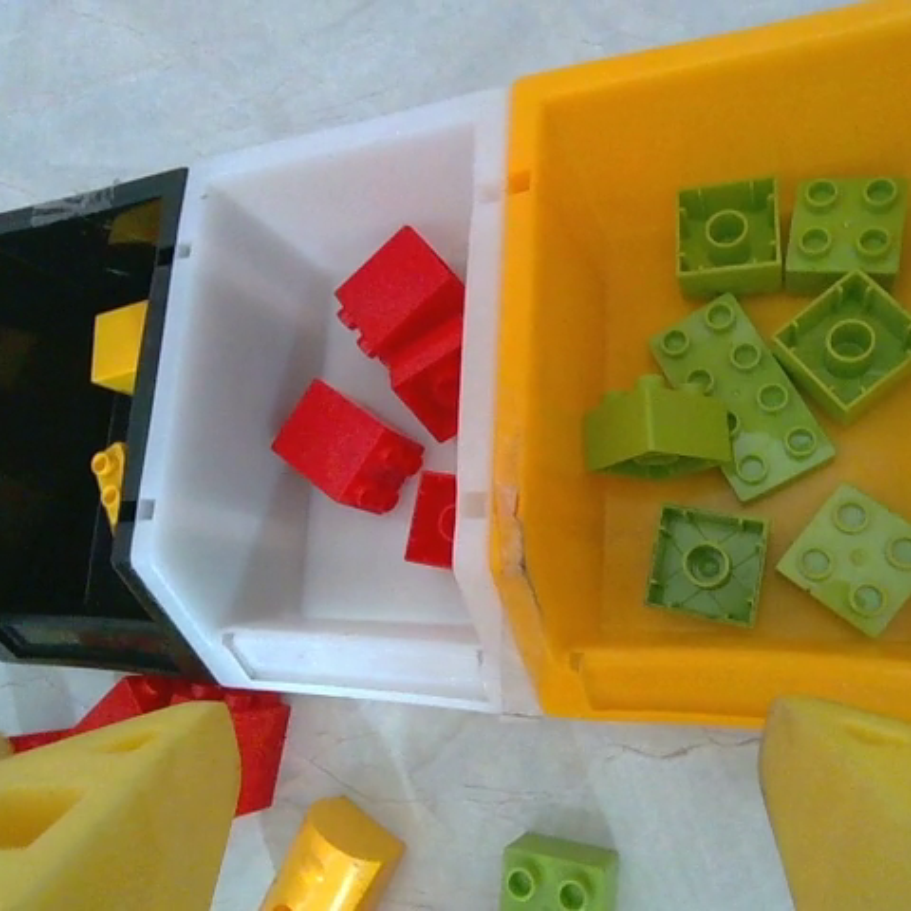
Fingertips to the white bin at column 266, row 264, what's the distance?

23.3 cm

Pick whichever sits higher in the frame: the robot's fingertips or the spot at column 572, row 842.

the robot's fingertips

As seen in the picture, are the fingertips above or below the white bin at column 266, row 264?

below

